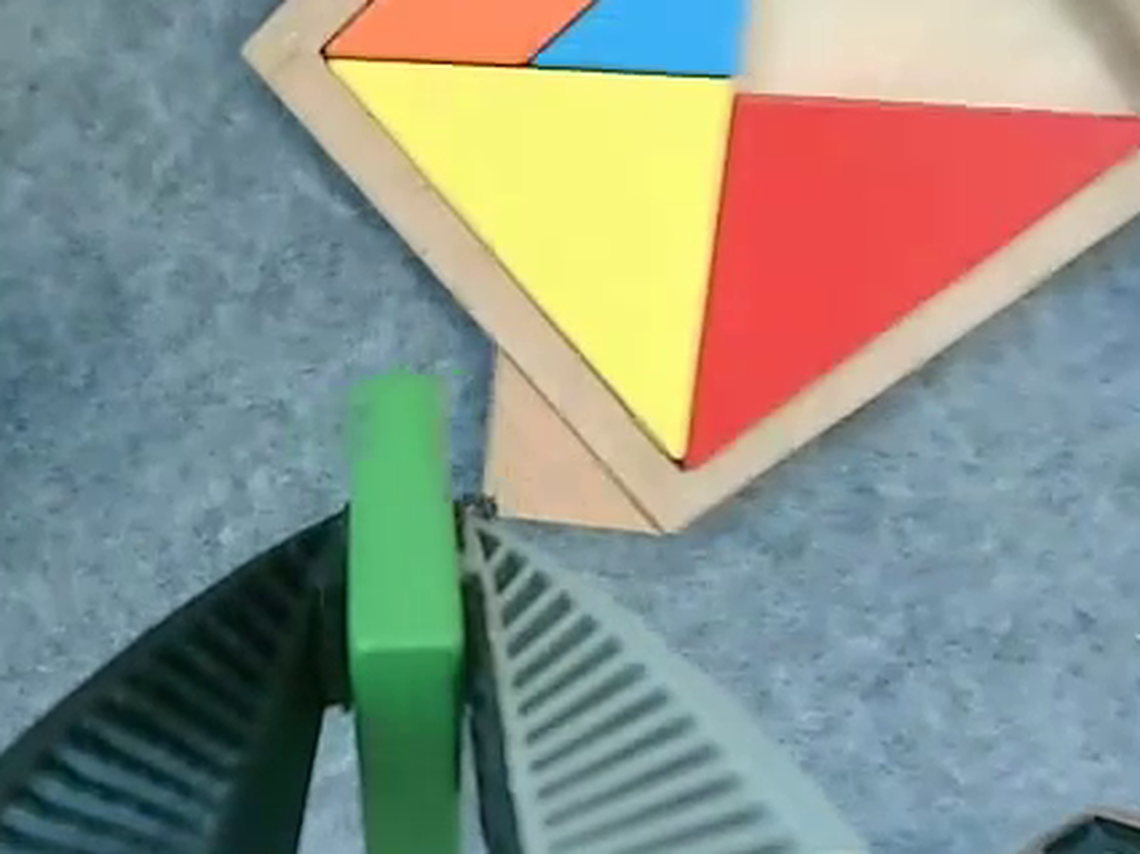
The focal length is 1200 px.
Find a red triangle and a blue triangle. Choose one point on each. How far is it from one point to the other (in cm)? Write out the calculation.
Red triangle: at (865, 207), depth ≈ 20.2 cm
Blue triangle: at (673, 14), depth ≈ 19.5 cm
Difference in the image plane ≈ 4.5 cm
Depth difference = 20.2 − 19.5 = 0.7 cm
Straight-line distance = √(difference in the image plane² + depth difference²) = √(4.5² + 0.7²) = 4.6 cm
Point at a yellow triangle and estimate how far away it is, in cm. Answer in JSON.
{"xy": [584, 172], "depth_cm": 20.7}
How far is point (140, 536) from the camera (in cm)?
25.6
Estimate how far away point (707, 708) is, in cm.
9.5
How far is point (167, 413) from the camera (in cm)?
24.6
